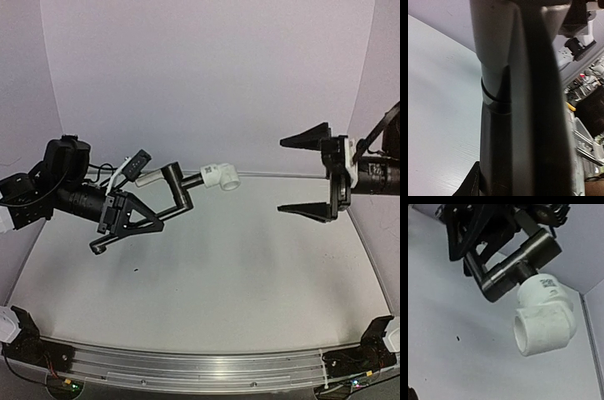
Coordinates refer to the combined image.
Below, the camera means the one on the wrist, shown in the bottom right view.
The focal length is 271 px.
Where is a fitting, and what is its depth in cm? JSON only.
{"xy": [545, 318], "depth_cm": 18.7}
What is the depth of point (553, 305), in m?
0.194
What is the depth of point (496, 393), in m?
0.548
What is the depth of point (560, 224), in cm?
29.1
